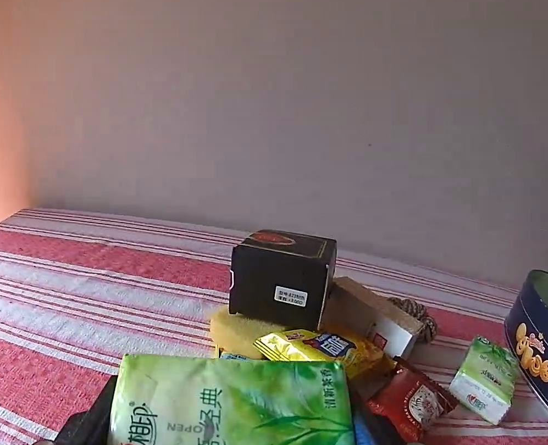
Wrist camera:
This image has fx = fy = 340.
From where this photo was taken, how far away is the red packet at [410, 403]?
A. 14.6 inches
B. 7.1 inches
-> B
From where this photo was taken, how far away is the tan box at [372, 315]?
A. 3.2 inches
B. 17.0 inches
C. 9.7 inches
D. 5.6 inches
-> C
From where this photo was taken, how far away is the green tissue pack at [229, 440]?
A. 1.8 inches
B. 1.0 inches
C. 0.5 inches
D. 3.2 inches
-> D
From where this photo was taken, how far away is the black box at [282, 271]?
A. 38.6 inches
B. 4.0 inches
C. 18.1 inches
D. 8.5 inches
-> D
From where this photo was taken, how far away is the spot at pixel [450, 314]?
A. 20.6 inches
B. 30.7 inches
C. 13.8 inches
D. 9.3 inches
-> C
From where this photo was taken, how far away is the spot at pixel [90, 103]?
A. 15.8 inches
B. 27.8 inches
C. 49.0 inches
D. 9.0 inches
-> A
